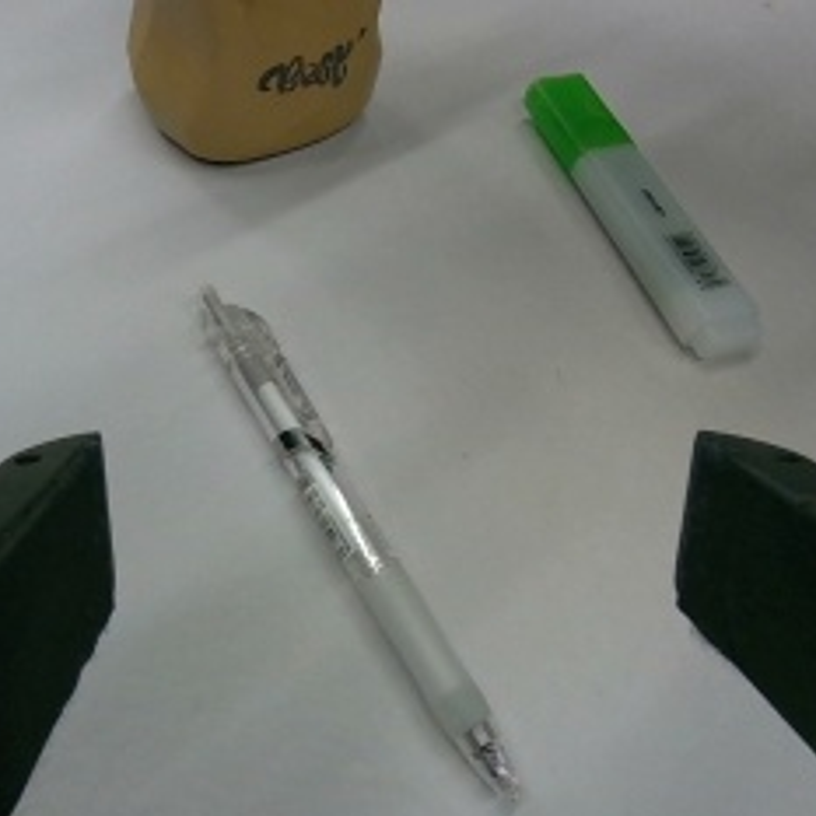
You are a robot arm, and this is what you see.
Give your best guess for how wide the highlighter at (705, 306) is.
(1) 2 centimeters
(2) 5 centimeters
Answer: (1) 2 centimeters
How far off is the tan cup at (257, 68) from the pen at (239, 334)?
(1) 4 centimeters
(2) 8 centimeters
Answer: (2) 8 centimeters
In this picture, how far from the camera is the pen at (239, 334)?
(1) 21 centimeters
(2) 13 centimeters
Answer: (1) 21 centimeters
